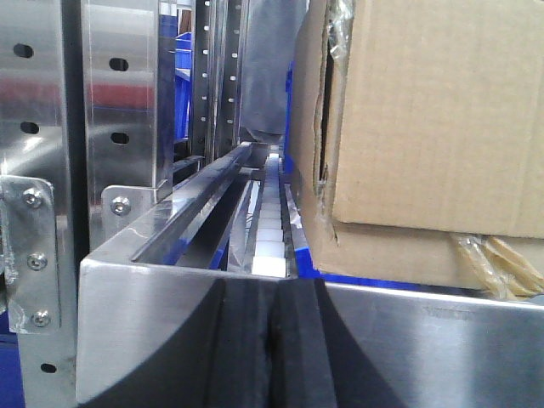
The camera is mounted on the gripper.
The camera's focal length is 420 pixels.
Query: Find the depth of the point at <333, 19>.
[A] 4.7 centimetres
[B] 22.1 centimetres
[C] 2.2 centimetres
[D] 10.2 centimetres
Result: B
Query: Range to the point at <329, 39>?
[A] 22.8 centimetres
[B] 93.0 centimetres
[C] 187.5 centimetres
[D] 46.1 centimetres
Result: A
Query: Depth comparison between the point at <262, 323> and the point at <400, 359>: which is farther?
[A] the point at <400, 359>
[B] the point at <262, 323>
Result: A
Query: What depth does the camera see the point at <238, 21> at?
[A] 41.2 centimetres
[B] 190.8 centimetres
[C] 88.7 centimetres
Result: C
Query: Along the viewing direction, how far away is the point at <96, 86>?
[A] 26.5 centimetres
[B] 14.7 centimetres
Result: A
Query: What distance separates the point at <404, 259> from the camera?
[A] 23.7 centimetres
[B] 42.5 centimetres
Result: A
